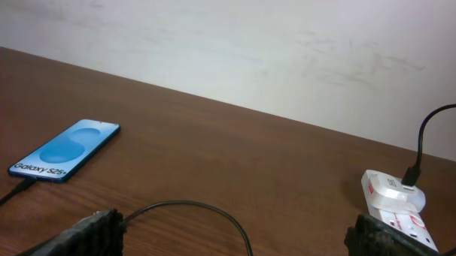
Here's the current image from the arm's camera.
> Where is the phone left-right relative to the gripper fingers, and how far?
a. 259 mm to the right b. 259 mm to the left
b.
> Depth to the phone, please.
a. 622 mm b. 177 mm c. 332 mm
c.
